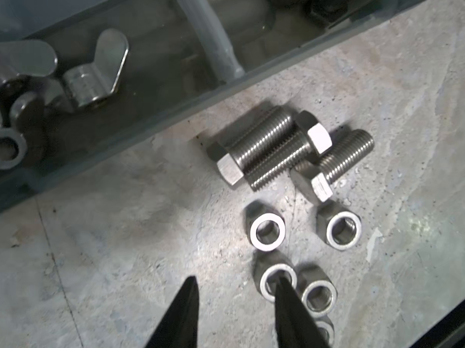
Operator: Is it the gripped nut at x=273, y=266 or the leading nut at x=316, y=290 that is closer to the gripper's fingertips?
Robot: the gripped nut
Operator: Which side of the image should the silver screw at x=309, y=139 move toward to become horizontally centred?
Robot: left
Operator: I need the image direction: is the silver screw up or down from the gripped nut at x=273, y=266 in this shot?
Robot: up
